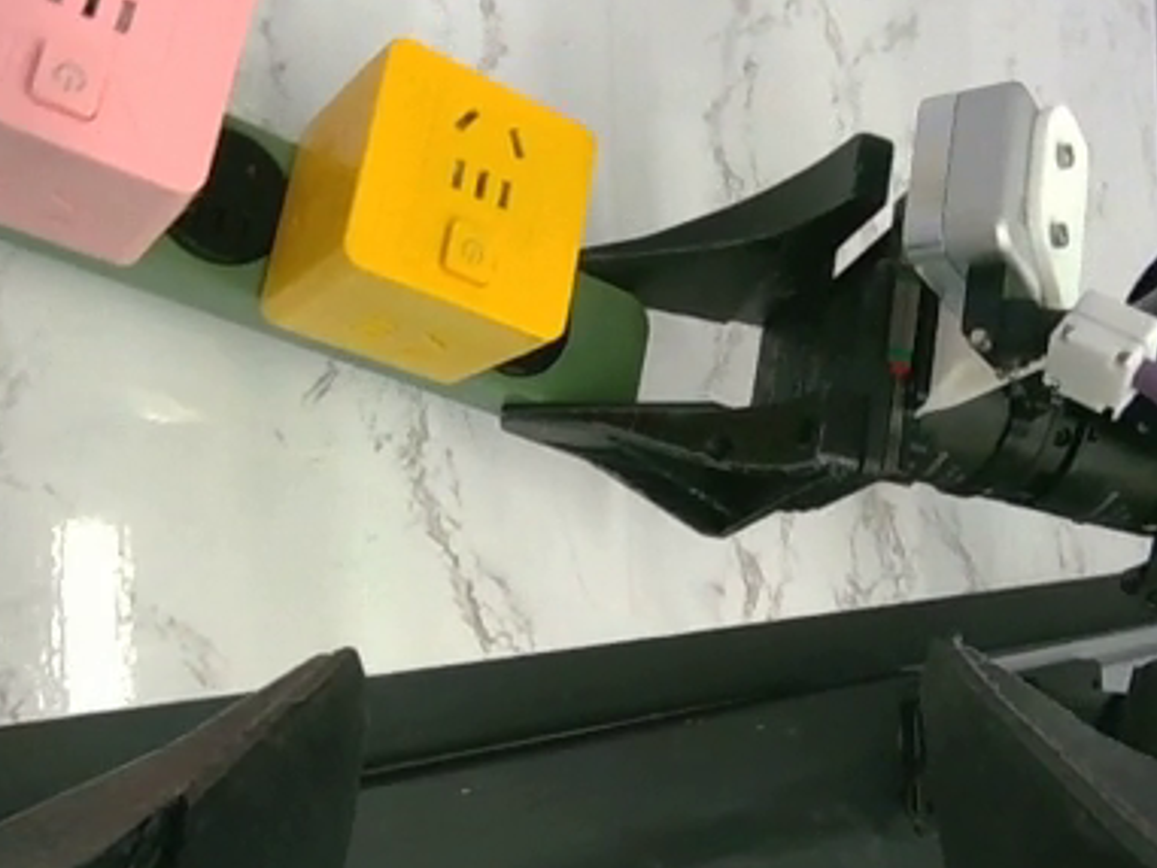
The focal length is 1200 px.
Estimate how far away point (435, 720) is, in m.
0.42
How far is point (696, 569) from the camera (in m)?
0.51
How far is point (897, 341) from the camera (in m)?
0.31
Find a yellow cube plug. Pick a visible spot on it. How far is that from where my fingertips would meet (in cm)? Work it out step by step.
Where the fingertips would meet: pixel (638, 671), depth ~ 14.9 cm
Yellow cube plug: pixel (435, 207), depth ~ 27.8 cm
Ahead = object depth - fingertip depth = 27.8 - 14.9 = 12.9 cm
Right of the fingertips ~ -4.9 cm
Down from the fingertips ~ -9.2 cm
Distance = sqrt(ahead**2 + right**2 + down**2) = sqrt(12.9**2 + (-4.9)**2 + (-9.2)**2) = 16.6 cm
